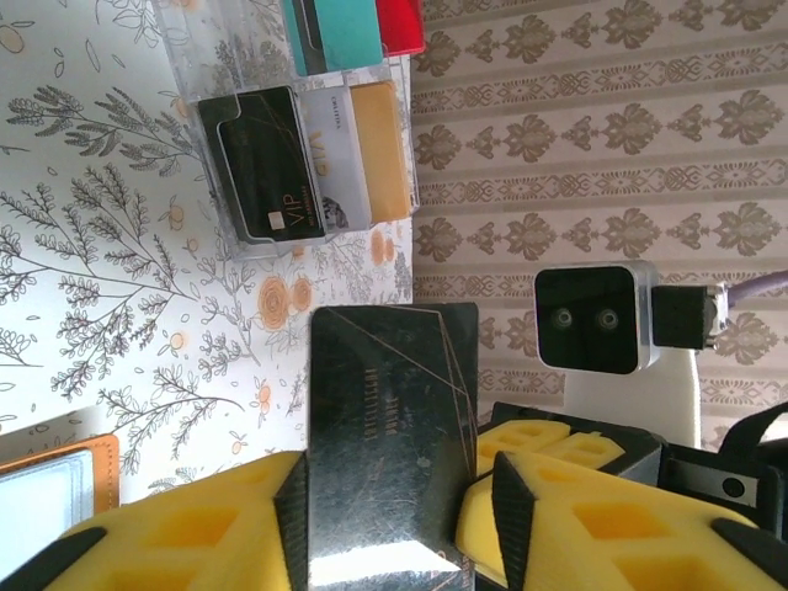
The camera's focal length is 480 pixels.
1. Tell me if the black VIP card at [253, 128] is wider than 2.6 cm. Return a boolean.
true
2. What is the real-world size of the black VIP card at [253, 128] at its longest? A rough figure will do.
9 cm
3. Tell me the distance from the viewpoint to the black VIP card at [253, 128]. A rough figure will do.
27 cm
